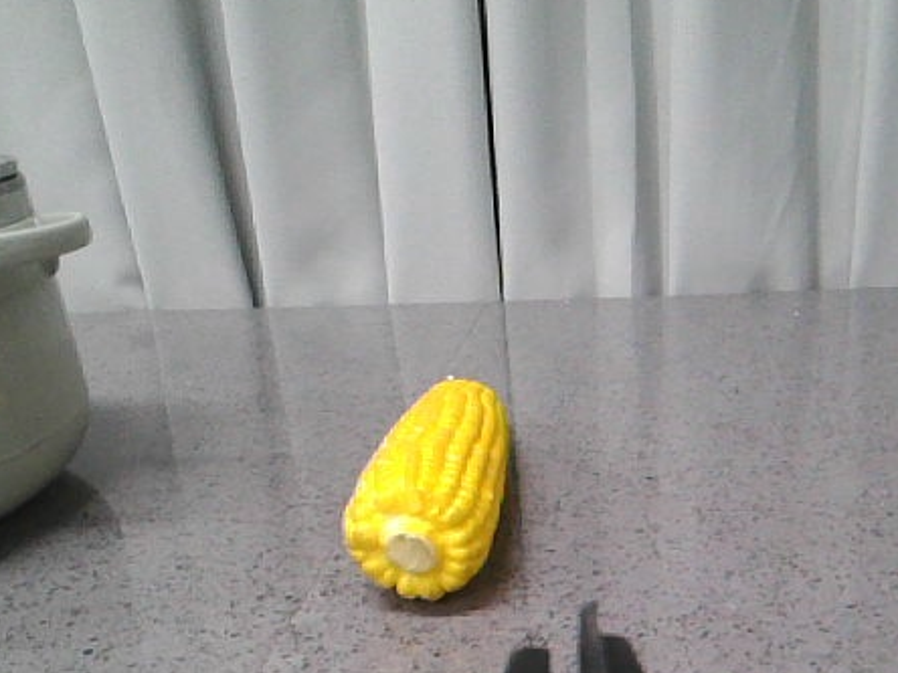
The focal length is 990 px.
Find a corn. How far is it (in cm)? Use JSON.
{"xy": [429, 488], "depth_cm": 33.2}
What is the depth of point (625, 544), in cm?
38.1
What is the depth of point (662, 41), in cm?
71.1
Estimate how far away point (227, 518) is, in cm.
42.4
